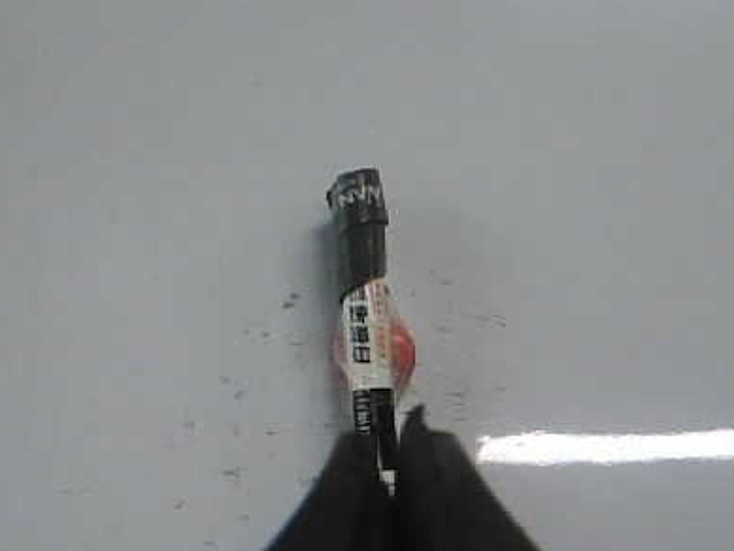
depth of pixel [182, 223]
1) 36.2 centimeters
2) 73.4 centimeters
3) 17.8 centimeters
1) 36.2 centimeters
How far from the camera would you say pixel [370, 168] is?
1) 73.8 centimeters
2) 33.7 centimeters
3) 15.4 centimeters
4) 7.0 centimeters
2) 33.7 centimeters
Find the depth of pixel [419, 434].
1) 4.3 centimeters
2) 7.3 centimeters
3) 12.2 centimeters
3) 12.2 centimeters
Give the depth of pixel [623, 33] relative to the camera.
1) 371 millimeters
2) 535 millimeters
1) 371 millimeters
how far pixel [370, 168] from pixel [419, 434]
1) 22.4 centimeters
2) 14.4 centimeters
1) 22.4 centimeters
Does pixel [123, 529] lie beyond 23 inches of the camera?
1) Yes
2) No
2) No
